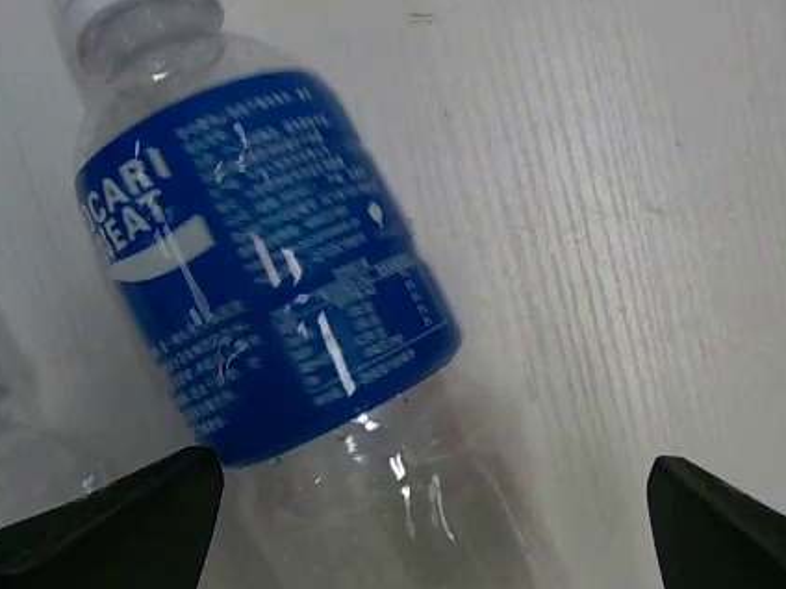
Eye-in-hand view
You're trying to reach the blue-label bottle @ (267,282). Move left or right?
Left
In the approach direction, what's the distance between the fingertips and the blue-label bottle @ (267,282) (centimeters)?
2.4 cm
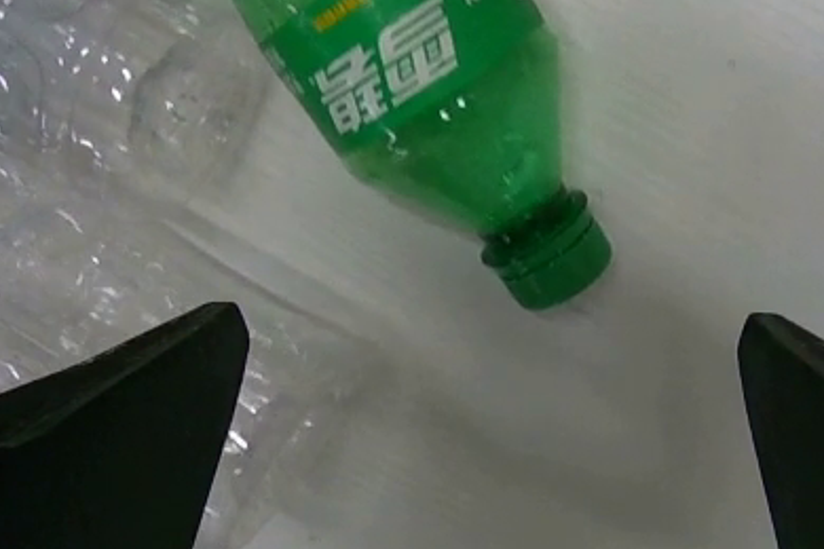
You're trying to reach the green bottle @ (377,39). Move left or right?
Left
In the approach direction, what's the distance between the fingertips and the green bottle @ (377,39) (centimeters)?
6.2 cm
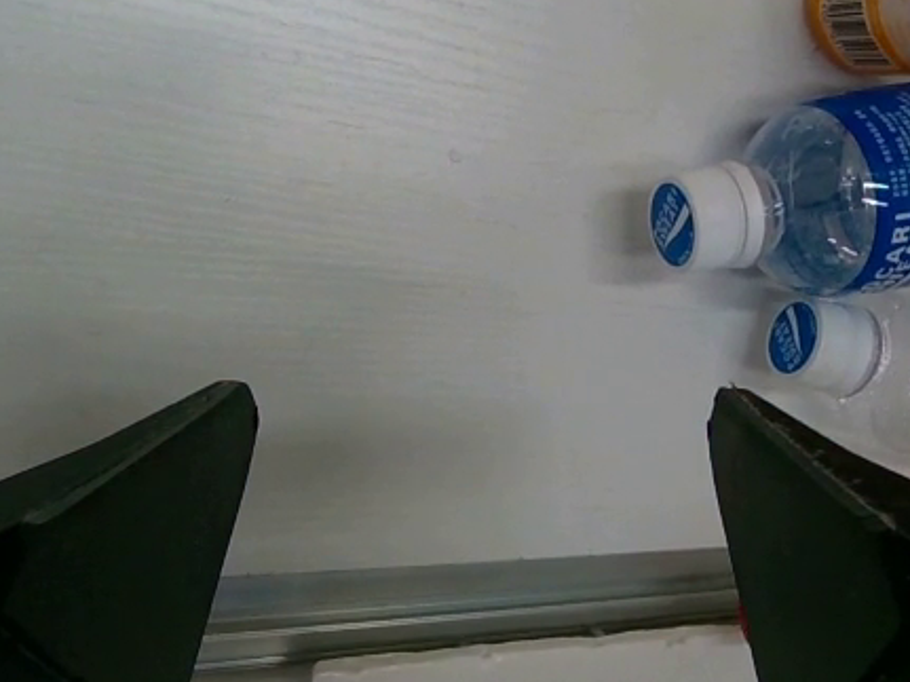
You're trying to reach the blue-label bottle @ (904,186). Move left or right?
Right
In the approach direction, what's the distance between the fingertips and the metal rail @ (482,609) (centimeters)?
2.1 cm
